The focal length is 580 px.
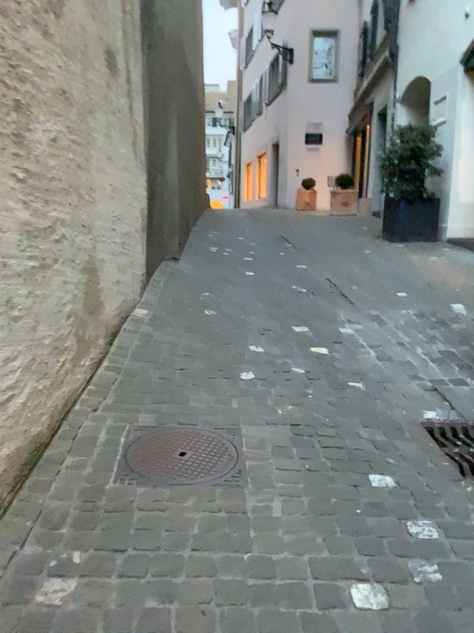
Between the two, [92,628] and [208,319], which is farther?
[208,319]

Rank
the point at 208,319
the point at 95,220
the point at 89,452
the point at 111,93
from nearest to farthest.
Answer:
the point at 89,452 → the point at 95,220 → the point at 111,93 → the point at 208,319

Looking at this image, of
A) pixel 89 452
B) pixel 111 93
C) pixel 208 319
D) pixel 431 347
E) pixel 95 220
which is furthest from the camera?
pixel 208 319

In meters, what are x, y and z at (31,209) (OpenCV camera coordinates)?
(-0.73, -0.38, 2.07)

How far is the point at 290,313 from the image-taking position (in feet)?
14.7

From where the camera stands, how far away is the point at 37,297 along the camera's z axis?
2.14m

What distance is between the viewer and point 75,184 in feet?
8.66

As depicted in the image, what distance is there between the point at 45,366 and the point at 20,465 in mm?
385

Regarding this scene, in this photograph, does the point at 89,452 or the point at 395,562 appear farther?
the point at 89,452

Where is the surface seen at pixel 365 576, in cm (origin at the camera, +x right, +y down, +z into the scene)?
(38, 78, 176)

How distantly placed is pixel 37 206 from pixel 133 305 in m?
2.28

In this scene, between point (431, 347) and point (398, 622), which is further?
point (431, 347)

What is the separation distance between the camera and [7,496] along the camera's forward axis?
6.27ft

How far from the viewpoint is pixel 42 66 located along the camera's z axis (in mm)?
2192

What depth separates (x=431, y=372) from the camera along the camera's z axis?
11.3ft

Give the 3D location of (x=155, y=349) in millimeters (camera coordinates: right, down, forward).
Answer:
(-498, 205, 3577)

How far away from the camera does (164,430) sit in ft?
8.67

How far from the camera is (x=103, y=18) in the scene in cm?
333

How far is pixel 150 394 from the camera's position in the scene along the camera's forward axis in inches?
117

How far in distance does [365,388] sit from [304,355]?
546 mm

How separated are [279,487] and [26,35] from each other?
187 centimetres

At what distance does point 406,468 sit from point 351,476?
0.26m

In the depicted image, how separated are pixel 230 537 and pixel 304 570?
0.27 metres
